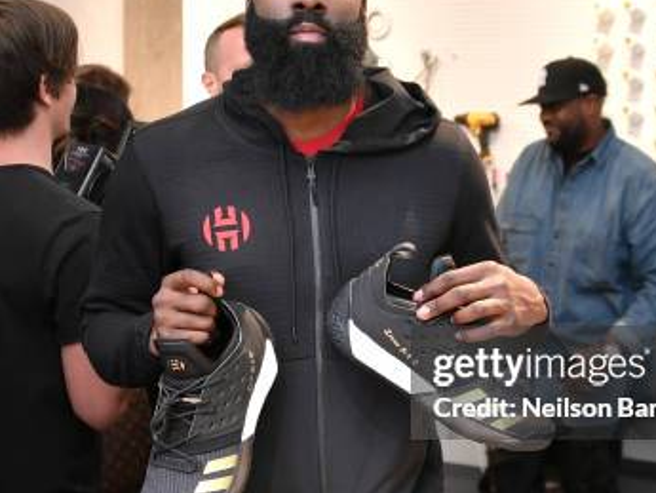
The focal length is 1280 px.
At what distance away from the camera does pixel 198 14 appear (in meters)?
6.46

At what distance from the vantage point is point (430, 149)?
2.12m

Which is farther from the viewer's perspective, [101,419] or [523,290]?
[101,419]

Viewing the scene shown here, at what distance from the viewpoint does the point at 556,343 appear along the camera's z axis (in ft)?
7.38

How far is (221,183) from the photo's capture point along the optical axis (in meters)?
2.04

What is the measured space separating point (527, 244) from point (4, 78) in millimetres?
2655

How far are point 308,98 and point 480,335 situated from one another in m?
0.49

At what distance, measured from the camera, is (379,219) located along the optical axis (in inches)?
80.1

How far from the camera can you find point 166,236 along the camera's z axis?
6.80ft

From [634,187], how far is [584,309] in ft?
1.49

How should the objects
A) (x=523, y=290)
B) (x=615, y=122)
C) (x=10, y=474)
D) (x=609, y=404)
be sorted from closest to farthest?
(x=523, y=290), (x=10, y=474), (x=609, y=404), (x=615, y=122)

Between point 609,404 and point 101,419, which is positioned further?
point 609,404

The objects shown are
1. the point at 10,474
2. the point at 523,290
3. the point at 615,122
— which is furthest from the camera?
the point at 615,122

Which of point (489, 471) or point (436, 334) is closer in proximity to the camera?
point (436, 334)

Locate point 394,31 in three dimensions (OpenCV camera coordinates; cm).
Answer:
(31, -102, 604)

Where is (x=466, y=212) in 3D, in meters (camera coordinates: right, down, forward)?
(0.23, -0.06, 2.13)

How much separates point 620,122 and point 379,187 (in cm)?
366

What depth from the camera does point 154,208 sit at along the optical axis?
6.80 feet

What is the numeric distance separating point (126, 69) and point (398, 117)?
4.26m

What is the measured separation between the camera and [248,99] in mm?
2097

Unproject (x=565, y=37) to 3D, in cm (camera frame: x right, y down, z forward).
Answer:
(104, -91, 560)

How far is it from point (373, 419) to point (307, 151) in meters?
0.45

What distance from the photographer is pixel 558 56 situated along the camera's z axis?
221 inches
